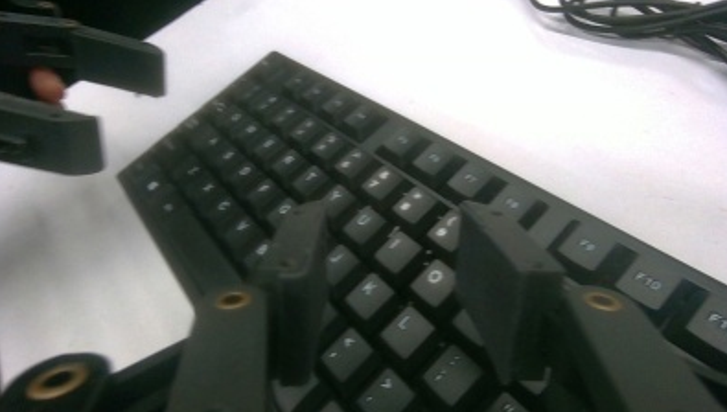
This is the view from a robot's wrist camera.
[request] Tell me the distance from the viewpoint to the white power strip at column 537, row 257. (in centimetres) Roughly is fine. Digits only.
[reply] no white power strip in view
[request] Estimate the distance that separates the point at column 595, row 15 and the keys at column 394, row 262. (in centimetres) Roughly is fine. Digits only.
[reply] 18
